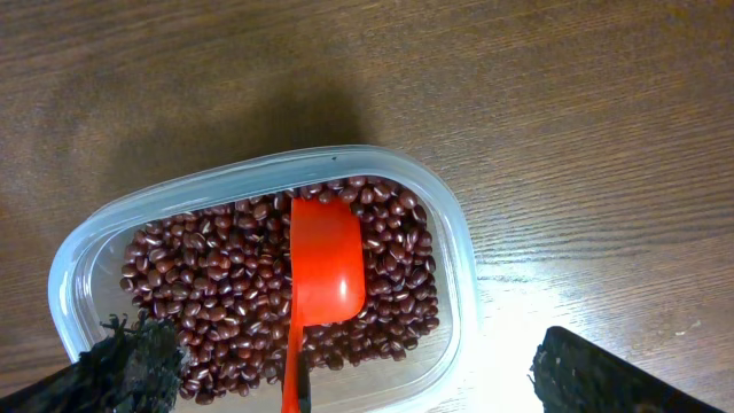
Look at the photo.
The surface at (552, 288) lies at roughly 23 centimeters from the camera.
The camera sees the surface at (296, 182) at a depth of 13 centimeters.
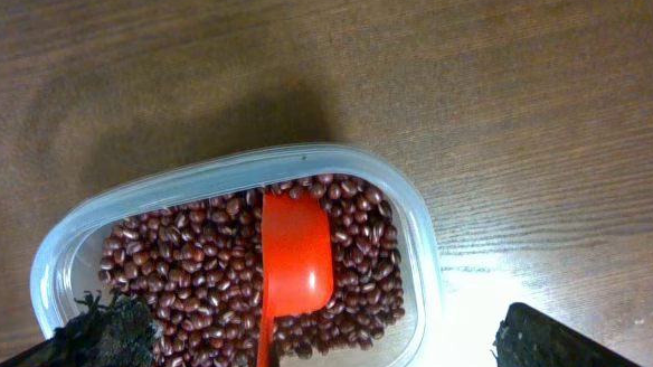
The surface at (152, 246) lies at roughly 17 centimeters from the camera.
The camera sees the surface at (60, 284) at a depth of 15 centimeters.
